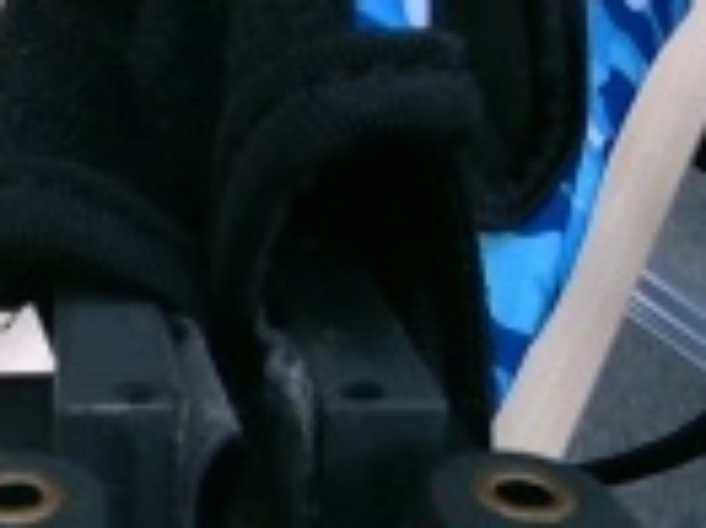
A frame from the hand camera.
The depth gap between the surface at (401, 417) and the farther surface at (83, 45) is 0.9 in.
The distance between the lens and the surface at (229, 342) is 3.5 in.
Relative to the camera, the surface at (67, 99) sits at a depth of 3.8 in.
